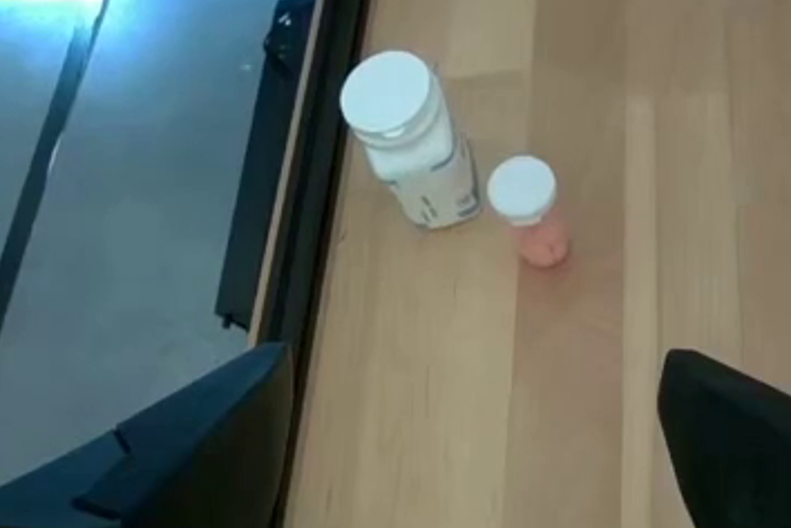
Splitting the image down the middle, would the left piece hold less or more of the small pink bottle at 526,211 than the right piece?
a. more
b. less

b

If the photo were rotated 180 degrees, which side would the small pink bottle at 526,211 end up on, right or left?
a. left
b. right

a

